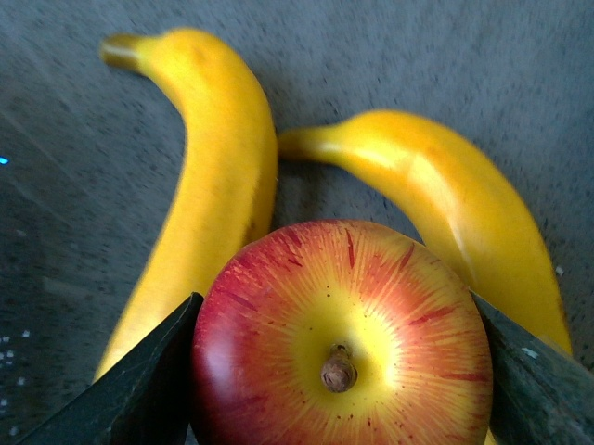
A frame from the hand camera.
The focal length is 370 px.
From the look of it, the point at [427, 62] is twenty-one centimetres from the camera.
The point at [317, 380] is at a depth of seven centimetres.
The distance from the point at [317, 380] to the point at [427, 62] is twenty centimetres.
The camera sees the point at [227, 406] at a depth of seven centimetres.
Measured in 3D, the distance from the point at [488, 392] to the point at [227, 406] is five centimetres.
Looking through the camera, the point at [283, 176] is about eighteen centimetres away.
The point at [488, 392] sits seven centimetres from the camera.
The point at [335, 404] sits seven centimetres from the camera.
